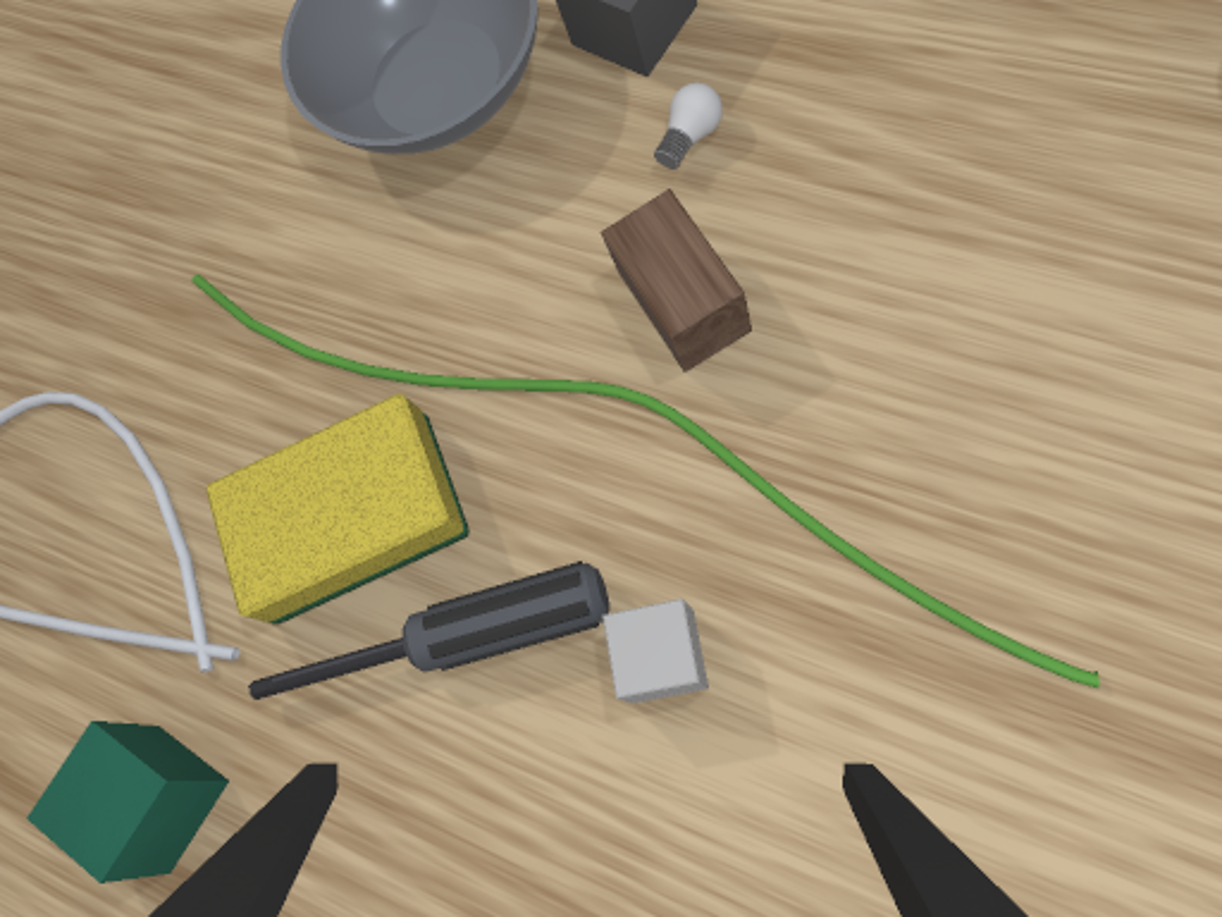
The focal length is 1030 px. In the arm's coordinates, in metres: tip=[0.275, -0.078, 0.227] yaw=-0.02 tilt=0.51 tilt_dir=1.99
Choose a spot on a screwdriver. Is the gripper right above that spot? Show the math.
Screwdriver: pixel (471, 626)
Where the gripper would land: (746, 776)
Error right in the image ≈ -0.094 m
Error up in the image ≈ 0.050 m
Image right, in the arm's axes = (cos(yaw), sin(yaw)) = (cos(-0.02), sin(-0.02)) = (1.000, -0.020)
Image up, in the arm's axes = (-sin(yaw), cos(yaw)) = (0.020, 1.000)
Move = error right · image right + error up · image up = -0.094 · (1.000, -0.020) + 0.050 · (0.020, 1.000) = (-0.093, 0.052) m
Goal = tip + move = (0.275, -0.078) + (-0.093, 0.052) = (0.182, -0.026) m
Distance to move = √((-0.093)² + 0.052²) = 0.107 m
Lined up (within 0.02 m)? 0.107 ≥ 0.02, so no
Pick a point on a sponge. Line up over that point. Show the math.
Sponge: pixel (335, 512)
Where the gripper would land: (746, 776)
Error right in the image ≈ -0.148 m
Error up in the image ≈ 0.094 m
Image right, in the arm's axes = (cos(yaw), sin(yaw)) = (cos(-0.02), sin(-0.02)) = (1.000, -0.020)
Image up, in the arm's axes = (-sin(yaw), cos(yaw)) = (0.020, 1.000)
Move = error right · image right + error up · image up = -0.148 · (1.000, -0.020) + 0.094 · (0.020, 1.000) = (-0.146, 0.097) m
Goal = tip + move = (0.275, -0.078) + (-0.146, 0.097) = (0.129, 0.019) m
Distance to move = √((-0.146)² + 0.097²) = 0.175 m
Lined up to begin with (within 0.02 m)? 0.175 ≥ 0.02, so no
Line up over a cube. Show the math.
Cube: pixel (655, 653)
Where the gripper would land: (746, 776)
Error right in the image ≈ -0.026 m
Error up in the image ≈ 0.039 m
Image right, in the arm's axes = (cos(yaw), sin(yaw)) = (cos(-0.02), sin(-0.02)) = (1.000, -0.020)
Image up, in the arm's axes = (-sin(yaw), cos(yaw)) = (0.020, 1.000)
Move = error right · image right + error up · image up = -0.026 · (1.000, -0.020) + 0.039 · (0.020, 1.000) = (-0.025, 0.040) m
Goal = tip + move = (0.275, -0.078) + (-0.025, 0.040) = (0.250, -0.038) m
Distance to move = √((-0.025)² + 0.040²) = 0.047 m
Lined up to begin with (within 0.02 m)? 0.047 ≥ 0.02, so no
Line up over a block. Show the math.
Block: pixel (679, 280)
Where the gripper would land: (746, 776)
Error right in the image ≈ -0.015 m
Error up in the image ≈ 0.172 m
Image right, in the arm's axes = (cos(yaw), sin(yaw)) = (cos(-0.02), sin(-0.02)) = (1.000, -0.020)
Image up, in the arm's axes = (-sin(yaw), cos(yaw)) = (0.020, 1.000)
Move = error right · image right + error up · image up = -0.015 · (1.000, -0.020) + 0.172 · (0.020, 1.000) = (-0.012, 0.172) m
Goal = tip + move = (0.275, -0.078) + (-0.012, 0.172) = (0.263, 0.094) m
Distance to move = √((-0.012)² + 0.172²) = 0.172 m
Lined up to begin with (within 0.02 m)? 0.172 ≥ 0.02, so no
